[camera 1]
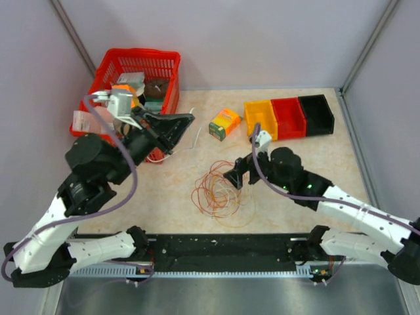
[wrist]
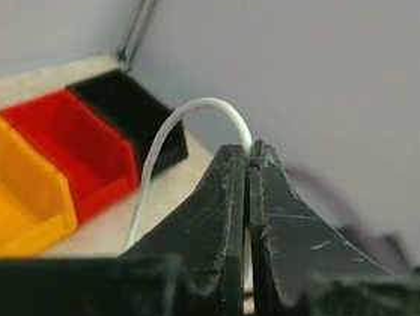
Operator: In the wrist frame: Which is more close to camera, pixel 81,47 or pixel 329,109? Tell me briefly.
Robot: Pixel 329,109, by the look of it.
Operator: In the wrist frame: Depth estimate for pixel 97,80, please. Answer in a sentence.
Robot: Its depth is about 0.919 m.
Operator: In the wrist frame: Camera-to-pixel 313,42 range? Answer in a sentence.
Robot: That's 0.910 m.
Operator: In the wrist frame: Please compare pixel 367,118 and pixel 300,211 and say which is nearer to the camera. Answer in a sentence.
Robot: Pixel 300,211 is the nearer one.
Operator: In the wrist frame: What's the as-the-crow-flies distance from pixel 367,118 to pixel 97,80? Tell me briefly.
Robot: About 0.423 m.
